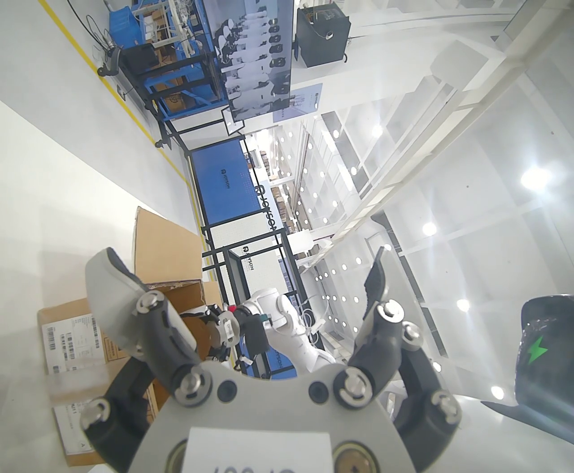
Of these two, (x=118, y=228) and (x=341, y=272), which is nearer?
(x=118, y=228)

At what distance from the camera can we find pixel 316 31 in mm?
2933

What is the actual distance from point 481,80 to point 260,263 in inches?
203.66

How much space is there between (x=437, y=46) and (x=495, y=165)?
7.736ft

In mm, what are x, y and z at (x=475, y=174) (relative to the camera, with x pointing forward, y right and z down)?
(3289, 3258, -1060)

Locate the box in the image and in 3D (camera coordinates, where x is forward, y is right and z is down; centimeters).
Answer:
(165,242), at (41.7, -21.3, 0.4)

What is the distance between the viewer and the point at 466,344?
364.6 cm

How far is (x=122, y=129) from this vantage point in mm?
1902

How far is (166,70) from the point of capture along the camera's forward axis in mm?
2159

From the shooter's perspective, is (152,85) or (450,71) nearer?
(152,85)

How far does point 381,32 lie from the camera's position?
3435mm

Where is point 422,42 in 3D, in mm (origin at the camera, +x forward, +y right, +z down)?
(3393, 2563, -3424)

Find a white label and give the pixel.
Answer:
(74, 346)

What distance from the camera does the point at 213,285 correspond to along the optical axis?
67.8 cm

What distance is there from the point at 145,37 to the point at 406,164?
14.618 ft

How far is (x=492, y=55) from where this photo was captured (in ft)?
10.731

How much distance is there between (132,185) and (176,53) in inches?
71.98

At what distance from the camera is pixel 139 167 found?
2.046m

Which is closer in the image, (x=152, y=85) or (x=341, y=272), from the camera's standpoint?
(x=152, y=85)
